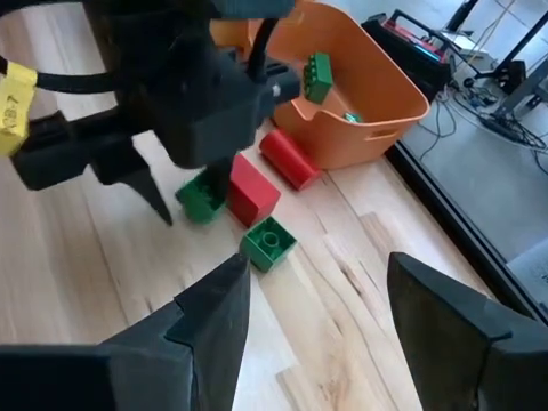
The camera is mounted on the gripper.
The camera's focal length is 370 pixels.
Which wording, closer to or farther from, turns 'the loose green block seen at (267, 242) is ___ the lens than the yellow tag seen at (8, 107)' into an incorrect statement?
closer to
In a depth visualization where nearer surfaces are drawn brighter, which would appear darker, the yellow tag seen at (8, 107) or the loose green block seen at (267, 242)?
the loose green block
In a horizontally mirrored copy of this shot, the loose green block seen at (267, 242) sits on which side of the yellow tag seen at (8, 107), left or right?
left
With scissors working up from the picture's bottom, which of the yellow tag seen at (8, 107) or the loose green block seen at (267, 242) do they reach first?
the loose green block
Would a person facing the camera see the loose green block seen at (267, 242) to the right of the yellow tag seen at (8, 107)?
no
